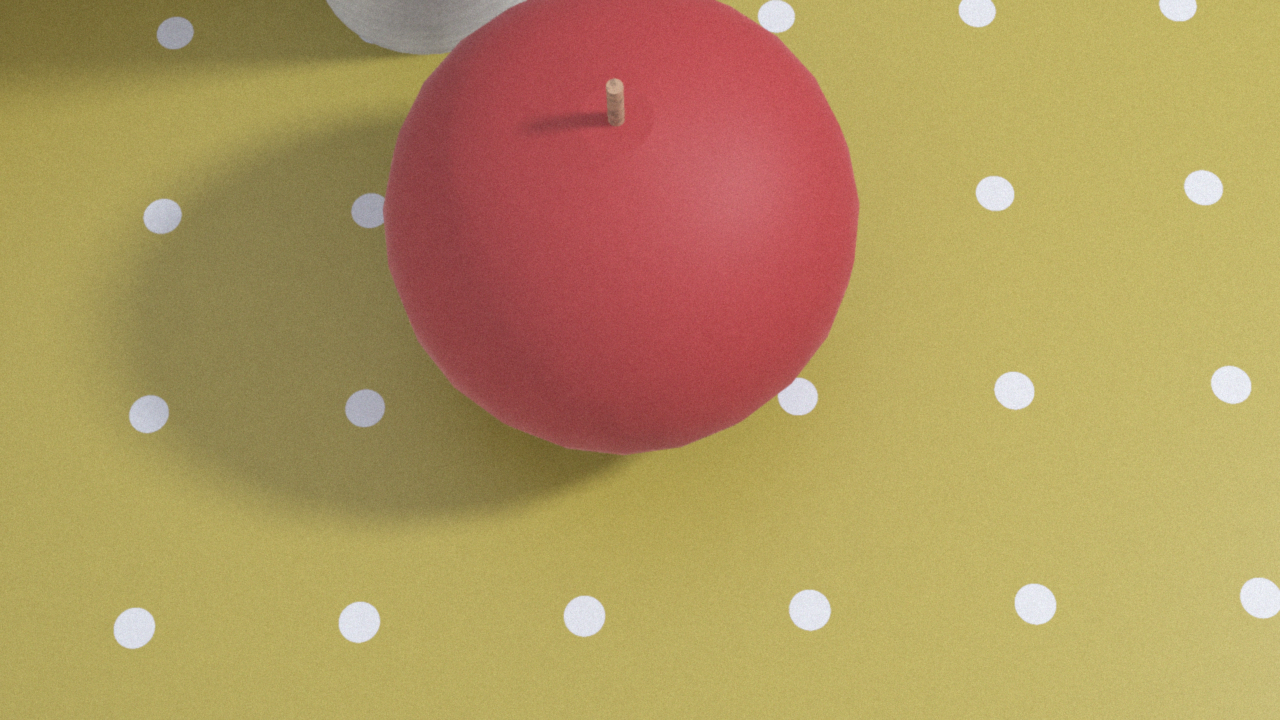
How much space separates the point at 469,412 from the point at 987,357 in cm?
9.5

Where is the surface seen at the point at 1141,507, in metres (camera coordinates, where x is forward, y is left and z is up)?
(0.329, -0.089, -0.026)

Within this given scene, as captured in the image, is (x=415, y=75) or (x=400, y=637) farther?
(x=415, y=75)

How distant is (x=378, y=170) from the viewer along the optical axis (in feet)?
1.160

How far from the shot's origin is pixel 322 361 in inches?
13.41

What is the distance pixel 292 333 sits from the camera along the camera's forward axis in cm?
34.3

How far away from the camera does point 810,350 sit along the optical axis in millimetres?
300

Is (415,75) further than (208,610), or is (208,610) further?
(415,75)

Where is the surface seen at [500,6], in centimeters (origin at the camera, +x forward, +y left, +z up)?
(35.3, 2.7, 6.7)

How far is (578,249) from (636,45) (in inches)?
1.33

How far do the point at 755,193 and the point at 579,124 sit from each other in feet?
0.093

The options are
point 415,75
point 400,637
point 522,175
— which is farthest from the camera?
point 415,75

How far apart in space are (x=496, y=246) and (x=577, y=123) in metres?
0.022

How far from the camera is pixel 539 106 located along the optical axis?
278mm

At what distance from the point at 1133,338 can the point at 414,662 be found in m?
0.143

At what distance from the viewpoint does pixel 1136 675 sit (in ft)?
1.048

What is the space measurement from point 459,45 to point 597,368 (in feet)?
0.200

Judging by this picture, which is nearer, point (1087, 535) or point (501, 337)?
point (501, 337)

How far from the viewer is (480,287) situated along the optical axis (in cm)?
28.0

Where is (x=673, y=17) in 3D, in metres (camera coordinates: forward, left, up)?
(0.287, -0.005, 0.053)

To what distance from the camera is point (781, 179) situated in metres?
0.280

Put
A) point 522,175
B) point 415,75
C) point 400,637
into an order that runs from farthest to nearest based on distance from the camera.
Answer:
point 415,75 → point 400,637 → point 522,175

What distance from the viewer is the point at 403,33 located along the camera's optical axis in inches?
13.87
